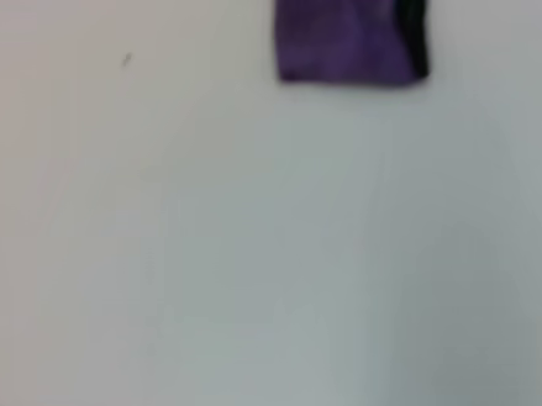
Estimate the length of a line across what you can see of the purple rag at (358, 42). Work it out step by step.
True size ≈ 10.4 cm
Endpoints: (275, 42), (425, 42)
Size in pixels = 425 − 275 = 150 px
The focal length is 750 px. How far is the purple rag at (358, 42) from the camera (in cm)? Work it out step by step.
Distance from the camera = focal length × true size / size in pixels = 750 × 10.4 / 150 = 52.0 cm
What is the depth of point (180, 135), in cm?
51.3
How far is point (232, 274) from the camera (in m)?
0.48
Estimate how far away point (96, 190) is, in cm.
50.0
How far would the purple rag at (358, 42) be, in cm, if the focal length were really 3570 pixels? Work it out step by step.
Distance from the camera = focal length × true size / size in pixels = 3570 × 10.4 / 150 = 247.5 cm
